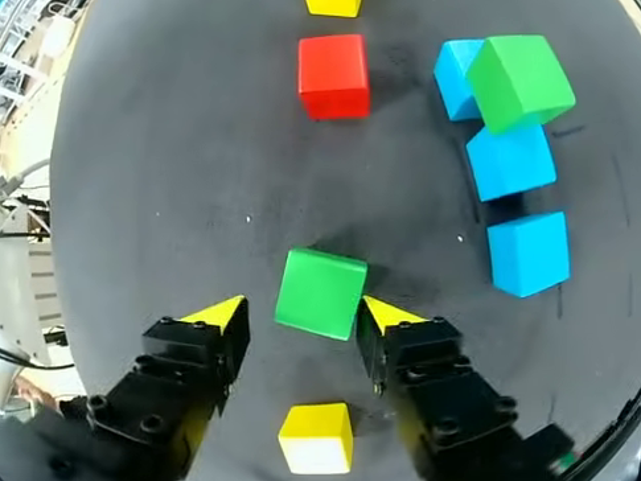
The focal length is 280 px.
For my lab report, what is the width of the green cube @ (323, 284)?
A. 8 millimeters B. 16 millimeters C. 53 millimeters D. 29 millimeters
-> D.
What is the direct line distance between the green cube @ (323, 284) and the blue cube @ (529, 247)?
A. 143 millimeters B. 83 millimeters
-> B.
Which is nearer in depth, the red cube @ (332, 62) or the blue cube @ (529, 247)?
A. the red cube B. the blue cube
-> B.
